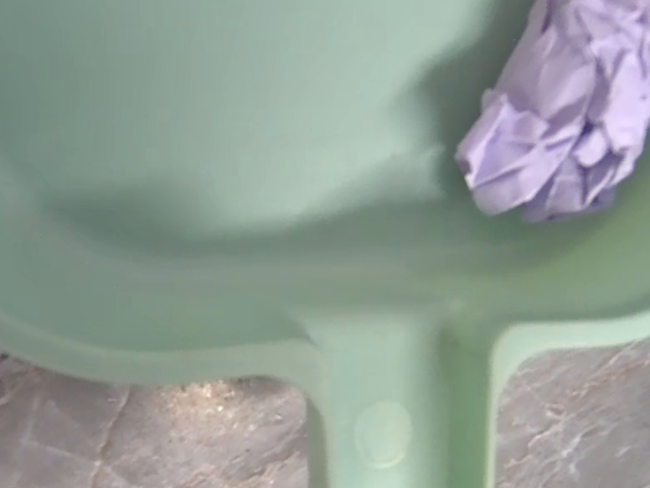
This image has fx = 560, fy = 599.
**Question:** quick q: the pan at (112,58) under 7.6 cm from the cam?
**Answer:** Nope

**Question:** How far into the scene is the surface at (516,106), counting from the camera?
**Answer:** 10.4 cm

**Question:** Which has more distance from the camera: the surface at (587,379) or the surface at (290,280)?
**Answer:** The surface at (587,379)

